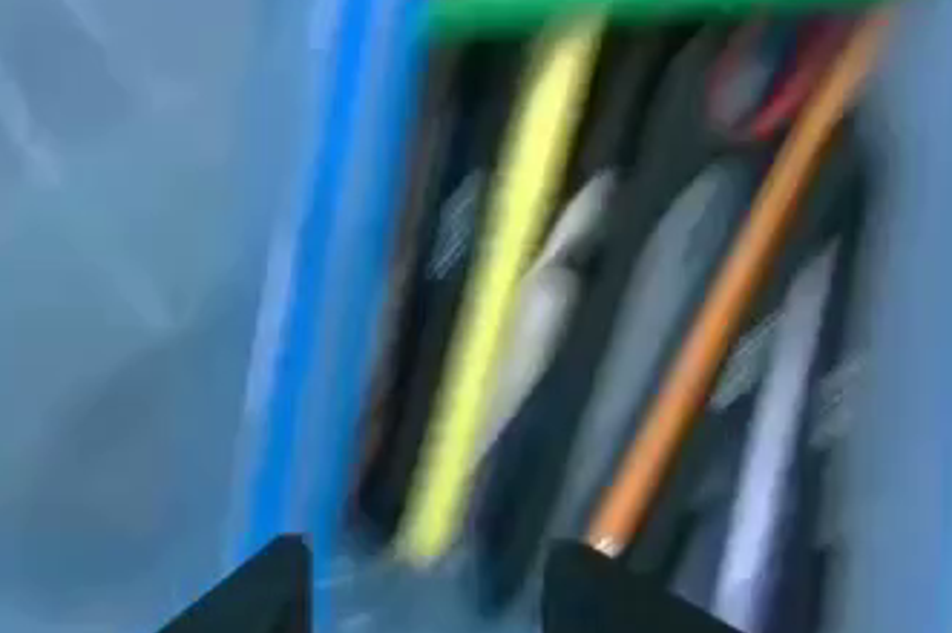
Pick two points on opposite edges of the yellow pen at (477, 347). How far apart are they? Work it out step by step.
Real size ≈ 13.7 cm
Opposite edges: (415, 563), (573, 22)
Apparent size = √((573 - 415)² + (563 - 22)²) = 564 px
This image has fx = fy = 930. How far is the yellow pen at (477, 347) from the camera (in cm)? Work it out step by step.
Distance = focal length · real size / apparent size = 930 · 13.7 / 564 = 22.6 cm
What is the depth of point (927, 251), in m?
0.243
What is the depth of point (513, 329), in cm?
21.9
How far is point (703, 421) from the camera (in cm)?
23.1
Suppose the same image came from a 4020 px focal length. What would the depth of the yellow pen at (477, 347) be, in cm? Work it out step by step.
Distance = focal length · real size / apparent size = 4020 · 13.7 / 564 = 97.6 cm
